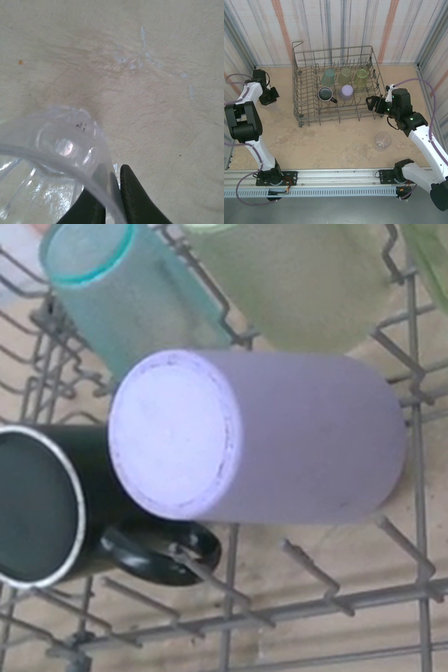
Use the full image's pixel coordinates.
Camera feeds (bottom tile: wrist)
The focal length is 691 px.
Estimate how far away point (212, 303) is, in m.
0.403
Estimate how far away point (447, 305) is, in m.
0.327
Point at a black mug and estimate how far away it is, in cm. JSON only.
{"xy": [34, 504], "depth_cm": 32.8}
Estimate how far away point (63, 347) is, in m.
0.561
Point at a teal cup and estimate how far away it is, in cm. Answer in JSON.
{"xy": [121, 272], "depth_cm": 33.8}
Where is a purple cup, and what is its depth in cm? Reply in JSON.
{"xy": [252, 434], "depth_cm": 24.1}
